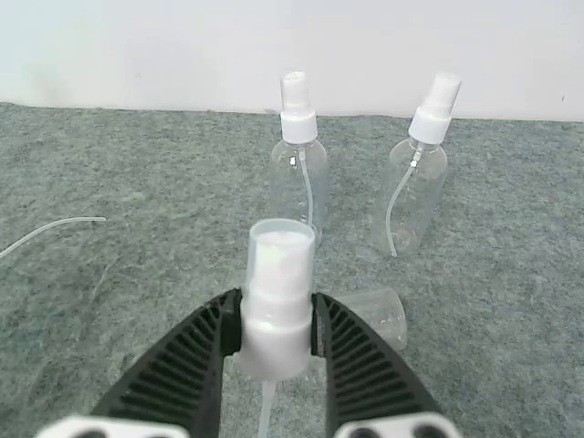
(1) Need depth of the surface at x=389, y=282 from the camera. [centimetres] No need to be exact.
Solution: Approximately 29 cm
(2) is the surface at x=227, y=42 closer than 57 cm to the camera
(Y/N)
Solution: Y
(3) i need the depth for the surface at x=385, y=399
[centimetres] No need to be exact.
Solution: Approximately 9 cm
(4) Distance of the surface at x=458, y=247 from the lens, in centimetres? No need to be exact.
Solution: Approximately 30 cm
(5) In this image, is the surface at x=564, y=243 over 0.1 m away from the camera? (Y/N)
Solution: Y
